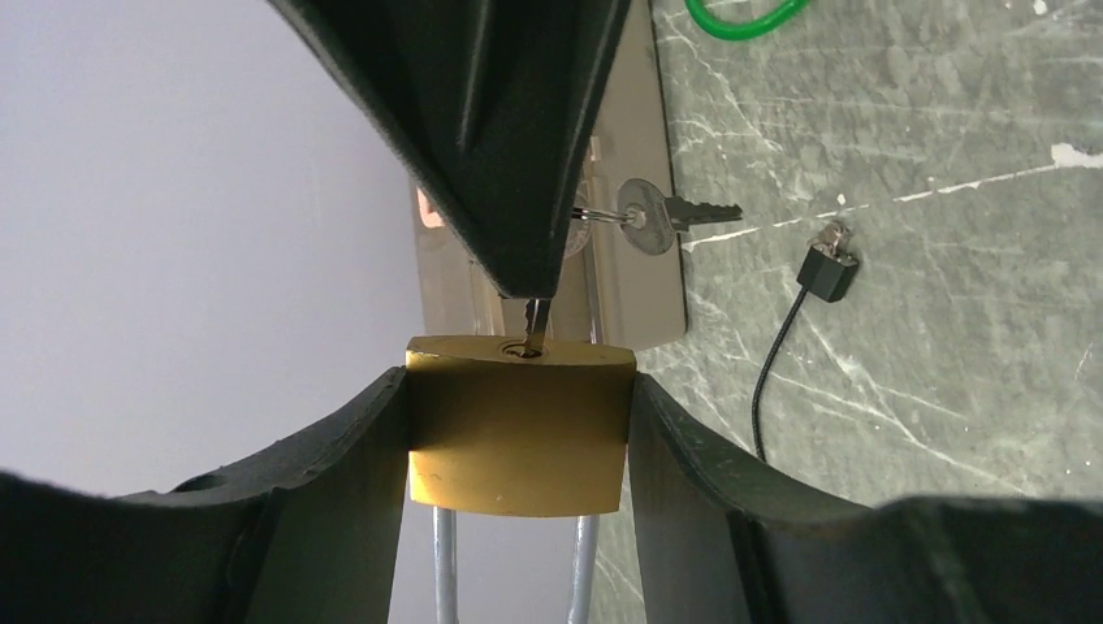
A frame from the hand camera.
A shout from the camera bounces off each object. Which of the brass padlock or the black plug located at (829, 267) sends its echo back quicker?
=> the brass padlock
To find the brass padlock in the image after spotting the black plug, should I look right or left?
=> left
A vertical partition drawn in the image halfway between the brass padlock and the black plug splits the picture in two. Which part holds the brass padlock: left or right?
=> left
With y measured downward from the top of the image, whose center has the higher y number, the brass padlock or the black plug?
=> the brass padlock
If a banner gradually covered the image from the bottom up, which of the black plug or the brass padlock would be hidden first?
=> the brass padlock
